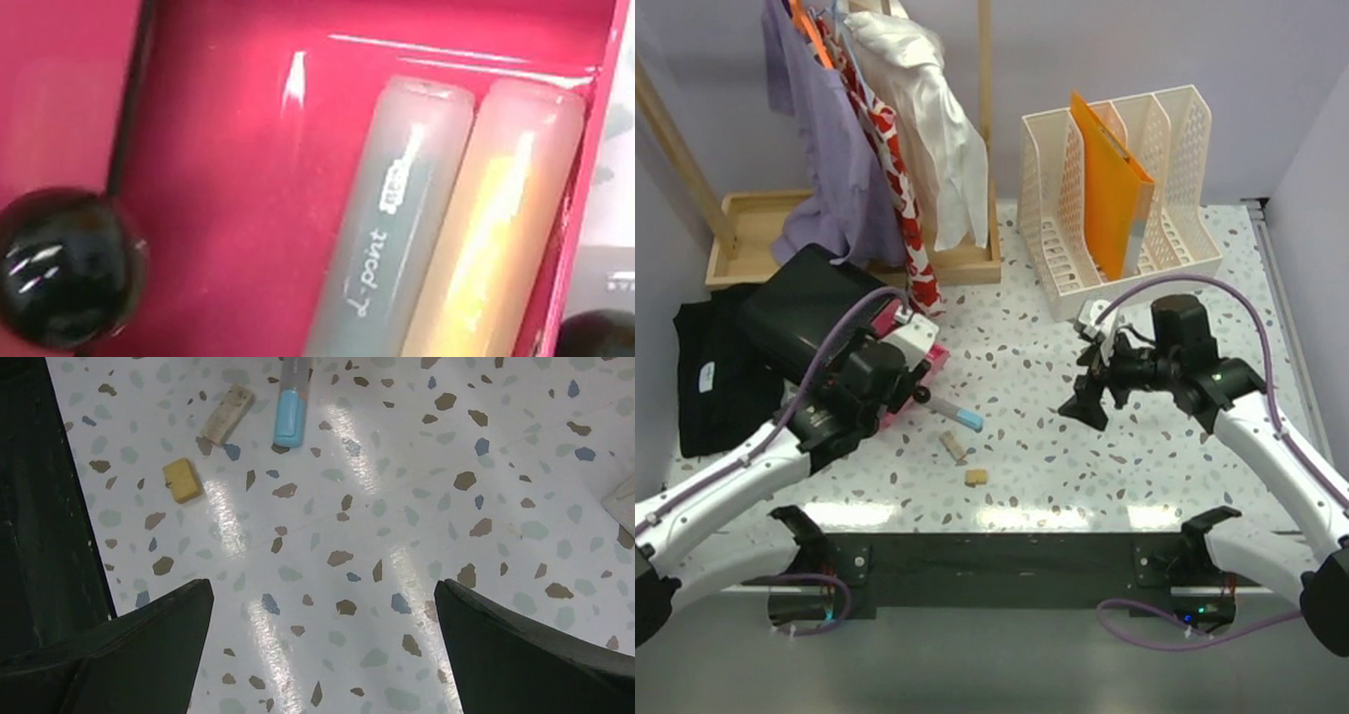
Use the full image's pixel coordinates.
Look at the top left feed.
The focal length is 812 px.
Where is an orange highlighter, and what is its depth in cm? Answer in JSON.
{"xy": [478, 302], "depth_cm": 18.2}
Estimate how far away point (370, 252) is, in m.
0.193
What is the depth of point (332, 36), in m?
0.207
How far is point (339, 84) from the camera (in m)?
0.206
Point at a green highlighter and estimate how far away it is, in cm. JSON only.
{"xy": [363, 322], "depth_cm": 19.2}
